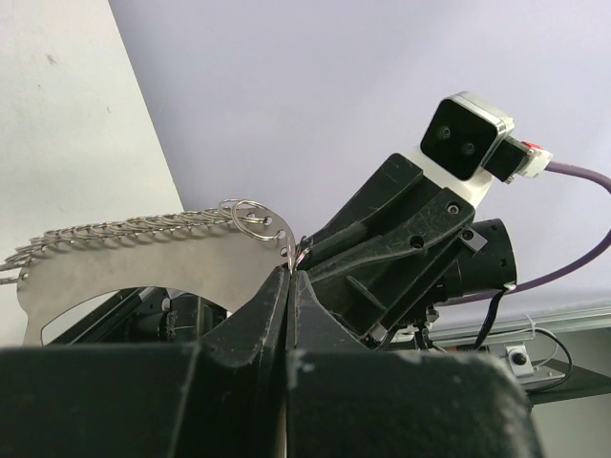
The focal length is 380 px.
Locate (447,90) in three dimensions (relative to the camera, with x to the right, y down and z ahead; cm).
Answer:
(24.5, -24.4, 63.6)

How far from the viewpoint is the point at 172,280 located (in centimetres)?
19.0

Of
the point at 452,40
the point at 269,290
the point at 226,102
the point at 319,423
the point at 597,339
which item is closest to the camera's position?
the point at 319,423

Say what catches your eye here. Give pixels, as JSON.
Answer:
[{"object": "keyring", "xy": [250, 218]}]

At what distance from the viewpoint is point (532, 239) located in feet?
2.365

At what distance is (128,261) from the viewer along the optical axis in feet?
0.649

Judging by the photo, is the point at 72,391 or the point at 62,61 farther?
the point at 62,61

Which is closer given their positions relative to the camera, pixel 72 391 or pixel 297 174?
pixel 72 391

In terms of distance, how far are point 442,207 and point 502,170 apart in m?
0.048

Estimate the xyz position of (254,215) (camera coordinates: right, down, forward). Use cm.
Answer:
(-2.3, -0.8, 17.4)

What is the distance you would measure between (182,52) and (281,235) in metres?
0.643

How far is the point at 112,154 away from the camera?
22.17 inches

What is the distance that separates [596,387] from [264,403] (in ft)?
2.582

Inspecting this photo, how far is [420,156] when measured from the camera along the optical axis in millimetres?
241

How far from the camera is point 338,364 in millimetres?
33

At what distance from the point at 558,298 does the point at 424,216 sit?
0.694 m

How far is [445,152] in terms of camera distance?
23.3cm

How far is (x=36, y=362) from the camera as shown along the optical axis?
0.033 m
